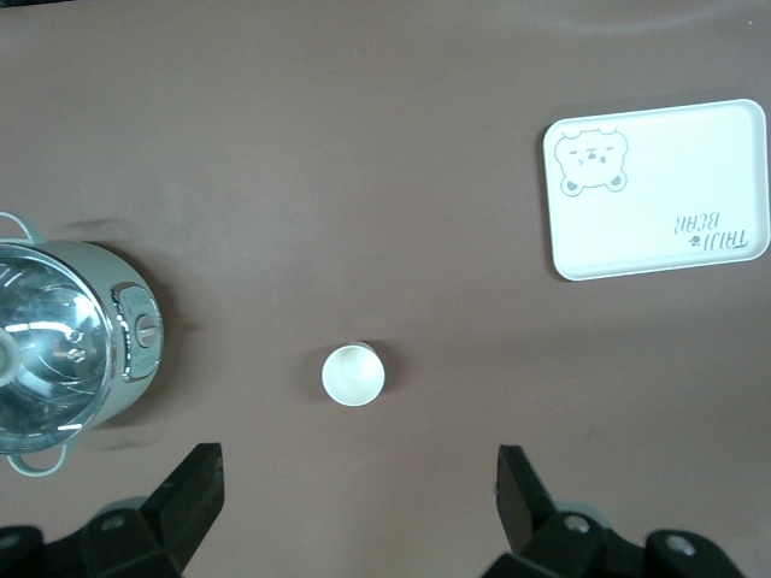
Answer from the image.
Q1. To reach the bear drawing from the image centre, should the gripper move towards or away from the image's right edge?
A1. Towards

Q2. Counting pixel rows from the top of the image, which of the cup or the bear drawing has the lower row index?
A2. The bear drawing

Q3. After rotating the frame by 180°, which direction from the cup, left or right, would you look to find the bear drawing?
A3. Left

